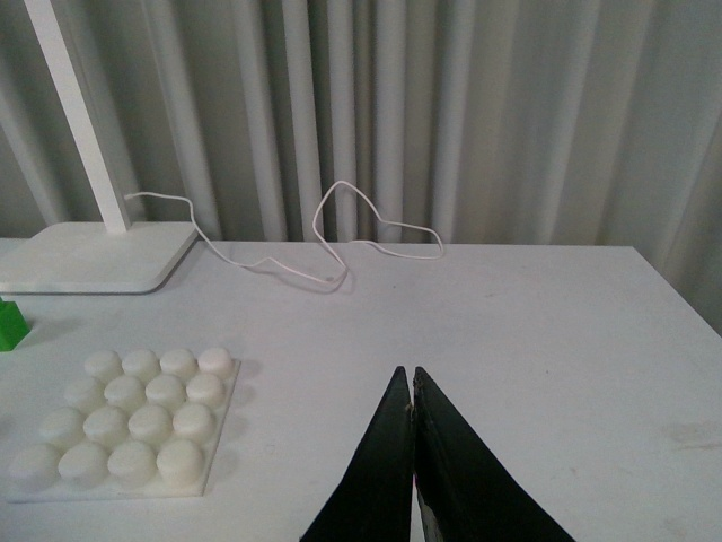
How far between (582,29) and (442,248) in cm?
28.6

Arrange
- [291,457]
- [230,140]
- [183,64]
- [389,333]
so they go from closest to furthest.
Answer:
[291,457], [389,333], [183,64], [230,140]

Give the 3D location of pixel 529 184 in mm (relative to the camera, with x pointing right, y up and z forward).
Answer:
(224, 122, 597)

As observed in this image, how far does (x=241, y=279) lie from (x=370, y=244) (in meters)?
0.171

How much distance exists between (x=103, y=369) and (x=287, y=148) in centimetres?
34.6

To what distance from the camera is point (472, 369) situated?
387 millimetres

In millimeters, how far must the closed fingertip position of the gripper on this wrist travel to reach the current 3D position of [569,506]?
250

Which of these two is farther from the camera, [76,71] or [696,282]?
[696,282]

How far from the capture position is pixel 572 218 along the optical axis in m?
0.613

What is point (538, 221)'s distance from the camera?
0.607 m

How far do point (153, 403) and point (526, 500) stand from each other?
329 millimetres

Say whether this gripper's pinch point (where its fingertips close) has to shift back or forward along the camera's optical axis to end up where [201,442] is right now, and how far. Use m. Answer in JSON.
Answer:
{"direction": "forward", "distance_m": 0.211}

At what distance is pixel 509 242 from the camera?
0.647 metres

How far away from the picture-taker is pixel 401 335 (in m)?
0.427

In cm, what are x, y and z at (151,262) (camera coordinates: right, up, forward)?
(-24.3, 1.6, 51.8)

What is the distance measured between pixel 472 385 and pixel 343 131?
0.330 m

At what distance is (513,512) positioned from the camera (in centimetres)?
6.1

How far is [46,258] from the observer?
530 mm

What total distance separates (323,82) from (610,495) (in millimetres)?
490

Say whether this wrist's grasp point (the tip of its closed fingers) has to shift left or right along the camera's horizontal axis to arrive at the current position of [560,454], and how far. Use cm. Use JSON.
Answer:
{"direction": "right", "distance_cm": 13.2}

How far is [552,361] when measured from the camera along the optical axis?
0.394 metres

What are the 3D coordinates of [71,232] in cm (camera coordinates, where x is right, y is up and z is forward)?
(-38.2, 5.8, 58.7)

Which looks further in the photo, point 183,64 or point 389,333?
point 183,64

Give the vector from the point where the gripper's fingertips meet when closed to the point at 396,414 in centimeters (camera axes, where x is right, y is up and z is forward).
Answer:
(-0.2, -0.3, -1.9)

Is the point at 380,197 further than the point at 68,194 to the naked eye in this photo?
No

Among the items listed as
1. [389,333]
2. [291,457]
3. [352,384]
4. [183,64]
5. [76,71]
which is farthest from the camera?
[183,64]

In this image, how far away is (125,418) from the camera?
1.047 ft
